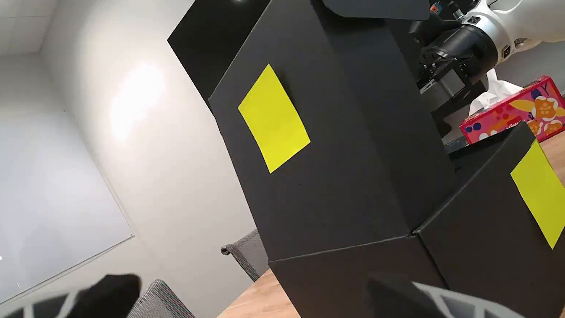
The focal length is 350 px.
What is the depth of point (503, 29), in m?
0.402
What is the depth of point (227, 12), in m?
1.493
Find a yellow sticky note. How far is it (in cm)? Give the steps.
Position in the image: (268, 111)
Opposite edges: (254, 83), (291, 157)
Apparent size = sqrt((291 - 254)**2 + (157 - 83)**2) = 83 px
Physical size ~ 8.0 cm
Distance from the camera = focal length * physical size / apparent size = 350 * 8.0 / 83 = 33.7 cm
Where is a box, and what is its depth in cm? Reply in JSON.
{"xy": [539, 106], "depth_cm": 69.7}
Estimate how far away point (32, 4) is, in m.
2.327
